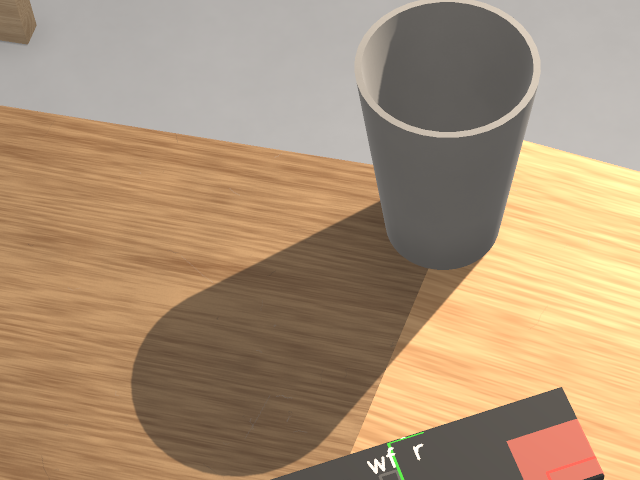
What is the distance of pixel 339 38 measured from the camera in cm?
194.5

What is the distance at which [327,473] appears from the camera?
2.061ft

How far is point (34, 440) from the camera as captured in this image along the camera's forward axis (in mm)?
690

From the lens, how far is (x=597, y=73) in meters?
1.893

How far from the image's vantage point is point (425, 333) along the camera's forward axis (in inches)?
28.03

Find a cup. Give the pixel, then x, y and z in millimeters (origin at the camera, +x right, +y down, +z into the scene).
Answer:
[445,91], at (58, -68, 714)

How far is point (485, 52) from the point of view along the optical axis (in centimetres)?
68.8

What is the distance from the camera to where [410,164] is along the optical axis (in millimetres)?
656

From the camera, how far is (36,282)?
73.8cm

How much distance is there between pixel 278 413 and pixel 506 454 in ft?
0.372

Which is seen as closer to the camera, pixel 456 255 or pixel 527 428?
pixel 527 428

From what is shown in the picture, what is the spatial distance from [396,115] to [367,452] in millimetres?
166

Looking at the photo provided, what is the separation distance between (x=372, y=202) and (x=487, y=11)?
12.6cm

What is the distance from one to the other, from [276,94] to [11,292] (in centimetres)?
118.3

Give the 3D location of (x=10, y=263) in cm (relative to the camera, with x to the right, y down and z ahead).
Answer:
(-14.9, 1.1, 74.5)

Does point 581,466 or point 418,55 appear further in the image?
point 418,55

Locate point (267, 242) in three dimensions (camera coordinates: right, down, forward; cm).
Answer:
(-2.5, 0.1, 74.5)

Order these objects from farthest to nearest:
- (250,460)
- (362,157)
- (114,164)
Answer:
(362,157)
(114,164)
(250,460)
